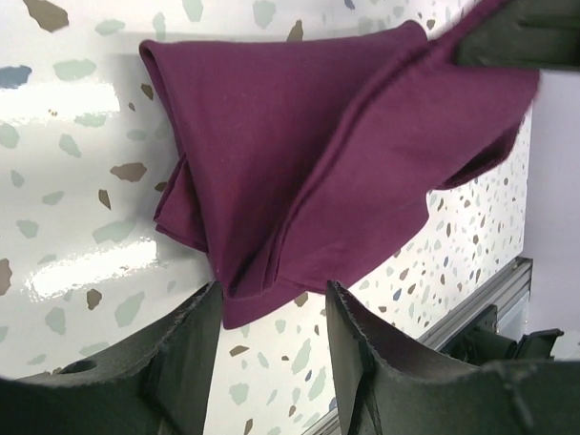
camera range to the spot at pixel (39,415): 44 millimetres
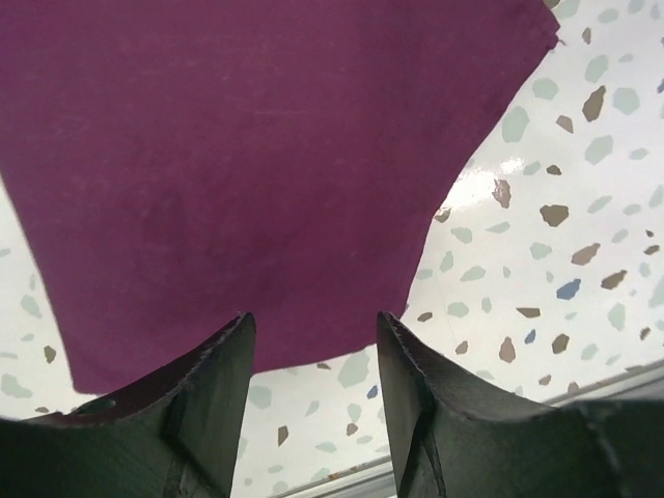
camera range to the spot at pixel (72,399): 276 millimetres
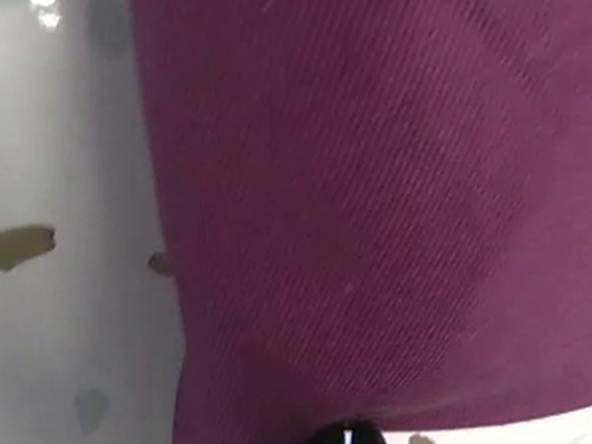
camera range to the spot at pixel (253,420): 121 millimetres
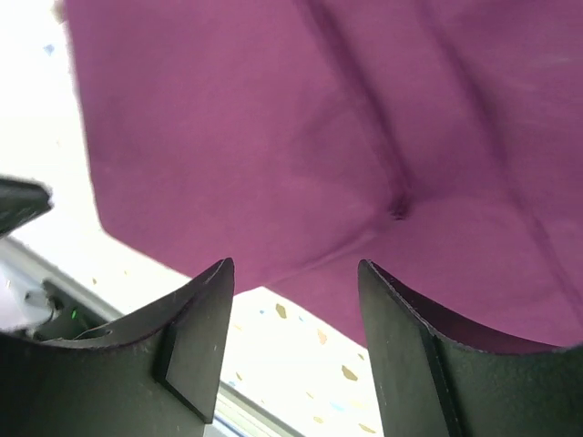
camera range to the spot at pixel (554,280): 179 millimetres
